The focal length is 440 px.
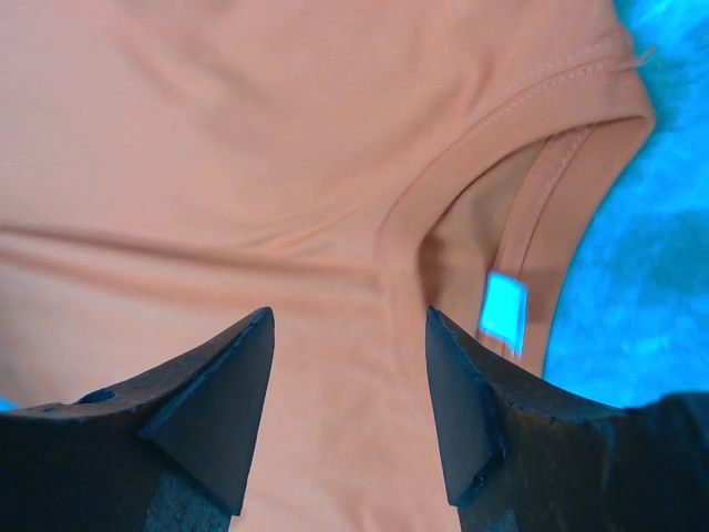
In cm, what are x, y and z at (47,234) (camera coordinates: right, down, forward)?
(-24.3, -2.3, 33.1)

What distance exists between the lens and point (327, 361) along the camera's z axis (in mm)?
246

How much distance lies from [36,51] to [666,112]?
14.18 inches

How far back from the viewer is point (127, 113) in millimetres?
264

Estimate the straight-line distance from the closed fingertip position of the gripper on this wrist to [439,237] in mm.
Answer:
68

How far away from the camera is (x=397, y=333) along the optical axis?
0.220m

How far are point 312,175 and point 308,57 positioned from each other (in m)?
0.055

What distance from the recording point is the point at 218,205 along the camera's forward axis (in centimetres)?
25.3

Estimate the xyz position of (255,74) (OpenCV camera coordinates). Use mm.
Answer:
(-55, -96, 220)

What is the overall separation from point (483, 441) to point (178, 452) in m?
0.053

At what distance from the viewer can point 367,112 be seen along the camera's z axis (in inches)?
7.88

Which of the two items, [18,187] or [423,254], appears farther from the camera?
[18,187]

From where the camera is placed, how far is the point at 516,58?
6.66 inches

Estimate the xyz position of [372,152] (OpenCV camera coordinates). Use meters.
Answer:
(0.004, -0.052, 0.203)

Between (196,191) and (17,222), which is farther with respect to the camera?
(17,222)

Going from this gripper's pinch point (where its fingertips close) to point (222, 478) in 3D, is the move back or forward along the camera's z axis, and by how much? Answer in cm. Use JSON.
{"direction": "back", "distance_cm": 5.3}

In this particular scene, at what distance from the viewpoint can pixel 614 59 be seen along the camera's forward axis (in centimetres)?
14.5

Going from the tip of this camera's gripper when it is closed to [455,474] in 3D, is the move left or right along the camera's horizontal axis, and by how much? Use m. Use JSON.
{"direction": "right", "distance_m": 0.027}

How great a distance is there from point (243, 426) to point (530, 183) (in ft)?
0.457

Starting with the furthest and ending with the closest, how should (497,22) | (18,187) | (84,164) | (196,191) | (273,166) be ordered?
(18,187), (84,164), (196,191), (273,166), (497,22)

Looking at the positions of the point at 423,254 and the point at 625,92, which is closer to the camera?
the point at 625,92

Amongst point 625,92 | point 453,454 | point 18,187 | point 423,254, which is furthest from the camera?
point 18,187

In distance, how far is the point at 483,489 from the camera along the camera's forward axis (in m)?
0.076

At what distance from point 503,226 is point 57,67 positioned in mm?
298

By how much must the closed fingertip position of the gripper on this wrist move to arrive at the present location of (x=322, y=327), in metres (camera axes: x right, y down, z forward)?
(-0.017, 0.017, 0.092)

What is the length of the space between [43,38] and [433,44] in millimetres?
260

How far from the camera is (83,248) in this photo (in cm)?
31.7
